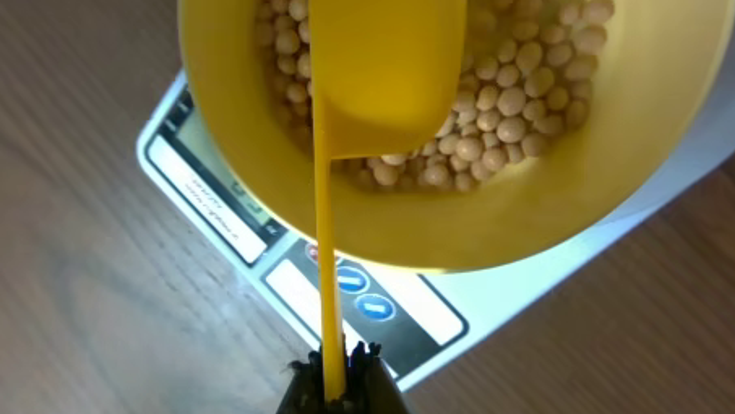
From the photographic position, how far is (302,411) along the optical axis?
3.03 inches

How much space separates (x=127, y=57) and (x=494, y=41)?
15.8 centimetres

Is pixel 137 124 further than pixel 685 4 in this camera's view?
Yes

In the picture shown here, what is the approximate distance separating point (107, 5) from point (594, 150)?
20.3 cm

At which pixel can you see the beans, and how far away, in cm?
(536, 80), 15.6 cm

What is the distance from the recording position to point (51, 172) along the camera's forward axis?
0.248m

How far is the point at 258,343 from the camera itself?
0.794 ft

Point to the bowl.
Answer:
(224,23)

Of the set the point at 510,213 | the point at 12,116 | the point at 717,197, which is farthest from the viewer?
the point at 12,116

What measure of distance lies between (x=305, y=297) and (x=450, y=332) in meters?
0.058

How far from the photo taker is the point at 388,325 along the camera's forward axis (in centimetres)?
20.4

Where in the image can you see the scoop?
[390, 23]

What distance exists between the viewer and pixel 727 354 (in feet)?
0.646

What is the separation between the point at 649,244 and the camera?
0.638ft

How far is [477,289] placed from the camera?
0.623ft

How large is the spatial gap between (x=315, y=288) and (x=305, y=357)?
47 millimetres

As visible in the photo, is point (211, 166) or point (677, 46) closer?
point (677, 46)

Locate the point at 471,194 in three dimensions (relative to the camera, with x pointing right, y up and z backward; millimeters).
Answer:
(31, 4, -163)

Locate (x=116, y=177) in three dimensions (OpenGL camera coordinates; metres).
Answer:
(-0.119, 0.014, -0.240)

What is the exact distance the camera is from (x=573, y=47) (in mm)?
157
